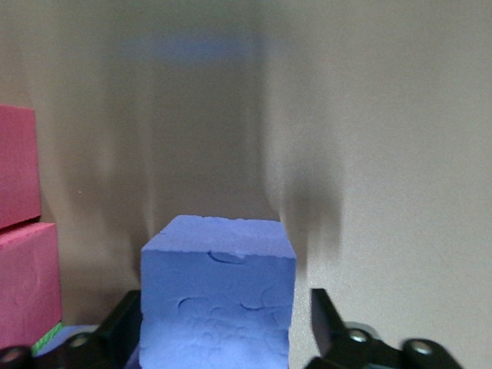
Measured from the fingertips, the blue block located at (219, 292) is 0.052 m away.
